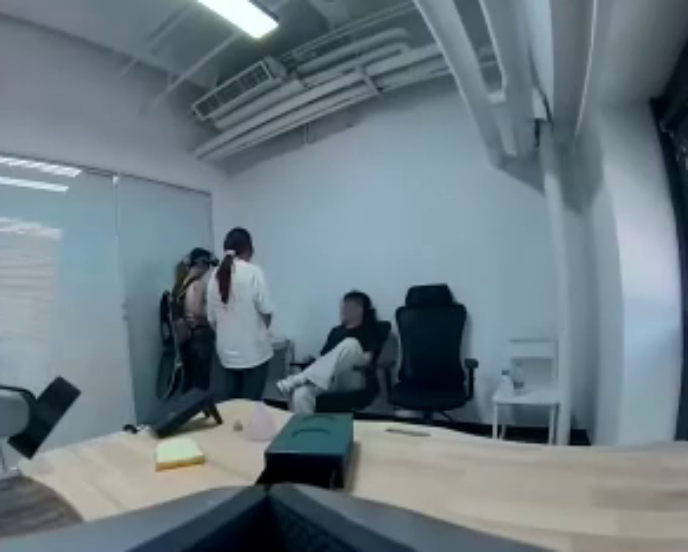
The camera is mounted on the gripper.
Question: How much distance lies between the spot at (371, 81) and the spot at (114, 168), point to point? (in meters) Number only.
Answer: 2.29

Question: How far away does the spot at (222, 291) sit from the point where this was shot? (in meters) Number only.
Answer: 2.09

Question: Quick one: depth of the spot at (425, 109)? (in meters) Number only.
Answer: 2.87

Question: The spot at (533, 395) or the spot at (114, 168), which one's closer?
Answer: spot at (533, 395)

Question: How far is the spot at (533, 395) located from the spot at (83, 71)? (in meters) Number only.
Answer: 4.33

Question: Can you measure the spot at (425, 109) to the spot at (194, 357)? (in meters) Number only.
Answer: 2.78

